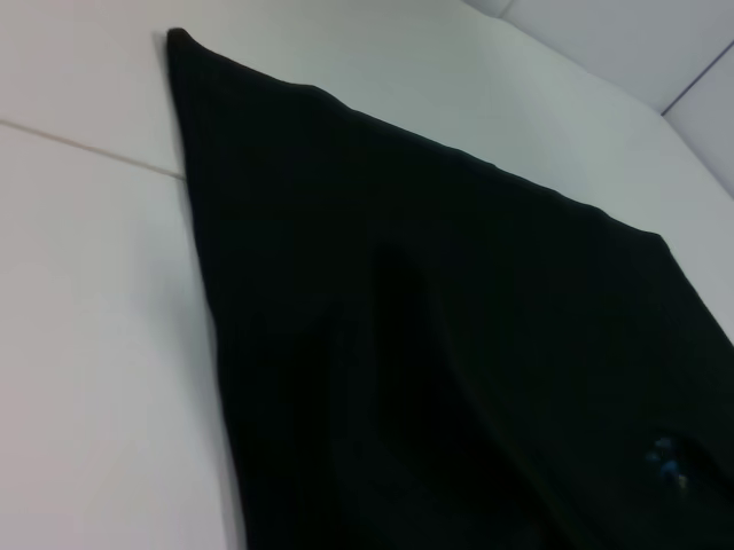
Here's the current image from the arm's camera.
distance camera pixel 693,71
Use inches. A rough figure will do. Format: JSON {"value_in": 46}
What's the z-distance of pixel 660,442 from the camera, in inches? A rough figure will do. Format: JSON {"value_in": 18}
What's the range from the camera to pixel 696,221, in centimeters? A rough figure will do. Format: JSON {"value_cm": 87}
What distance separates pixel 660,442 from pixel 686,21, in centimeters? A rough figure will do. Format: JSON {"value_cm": 87}
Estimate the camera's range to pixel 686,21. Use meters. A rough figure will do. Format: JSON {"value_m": 1.08}
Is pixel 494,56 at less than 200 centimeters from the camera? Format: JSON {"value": true}
